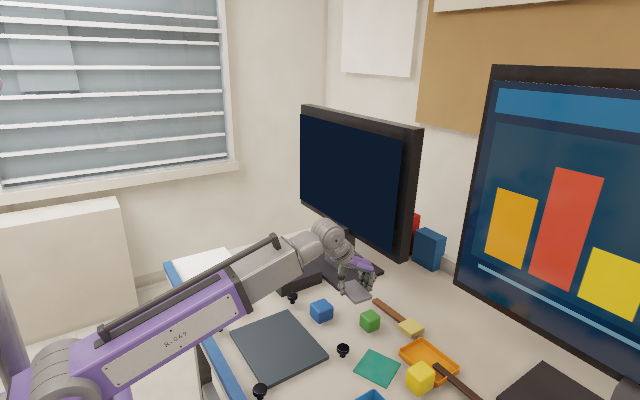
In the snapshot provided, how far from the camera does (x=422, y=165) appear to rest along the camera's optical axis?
2.273m

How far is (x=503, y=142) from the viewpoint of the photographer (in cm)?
87.8

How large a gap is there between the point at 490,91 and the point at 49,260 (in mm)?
2266

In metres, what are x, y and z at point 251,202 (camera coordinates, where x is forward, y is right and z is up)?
(2.909, -0.538, -0.020)

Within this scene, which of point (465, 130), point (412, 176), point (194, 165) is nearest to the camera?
point (412, 176)

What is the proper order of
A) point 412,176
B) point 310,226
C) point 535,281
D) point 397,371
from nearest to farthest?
point 535,281 < point 397,371 < point 412,176 < point 310,226

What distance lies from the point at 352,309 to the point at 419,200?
4.184 feet

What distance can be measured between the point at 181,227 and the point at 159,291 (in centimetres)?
46.4

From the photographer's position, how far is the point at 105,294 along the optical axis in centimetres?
223.8

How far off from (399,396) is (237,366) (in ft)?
1.415

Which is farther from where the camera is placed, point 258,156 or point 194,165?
point 258,156

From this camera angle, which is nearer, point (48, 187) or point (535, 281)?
point (535, 281)

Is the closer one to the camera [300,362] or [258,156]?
[300,362]

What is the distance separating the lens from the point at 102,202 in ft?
7.189

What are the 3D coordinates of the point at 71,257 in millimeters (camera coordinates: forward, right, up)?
(2069, -1387, -321)

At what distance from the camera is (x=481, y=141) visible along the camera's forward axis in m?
0.947

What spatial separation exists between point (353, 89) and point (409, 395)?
2172 mm

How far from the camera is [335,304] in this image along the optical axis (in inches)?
49.75

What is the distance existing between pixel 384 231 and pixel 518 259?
411 millimetres

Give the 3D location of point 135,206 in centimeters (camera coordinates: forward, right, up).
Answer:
(243.3, -121.1, -4.3)

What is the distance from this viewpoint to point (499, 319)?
1210 millimetres

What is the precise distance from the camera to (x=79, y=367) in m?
0.655

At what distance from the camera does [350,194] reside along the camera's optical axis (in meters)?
1.323
